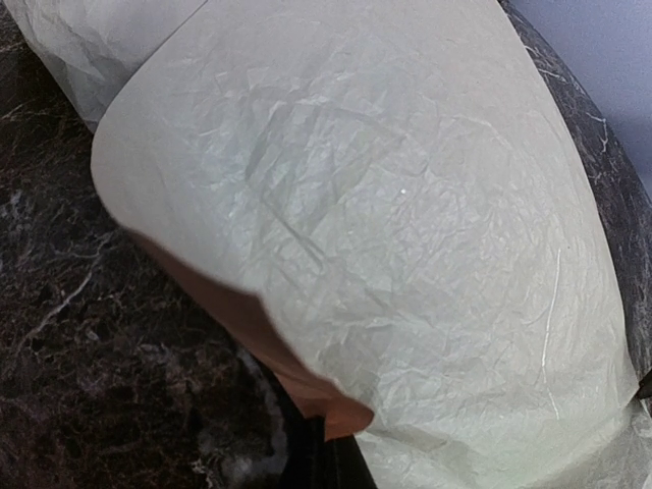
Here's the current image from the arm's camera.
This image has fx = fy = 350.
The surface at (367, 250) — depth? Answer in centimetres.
12.0
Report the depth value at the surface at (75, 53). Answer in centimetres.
10.1
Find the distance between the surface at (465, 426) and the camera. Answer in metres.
0.112
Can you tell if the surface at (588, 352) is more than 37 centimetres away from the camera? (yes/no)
no
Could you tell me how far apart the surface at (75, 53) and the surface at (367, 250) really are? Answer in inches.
5.5
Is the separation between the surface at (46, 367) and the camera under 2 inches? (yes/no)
no
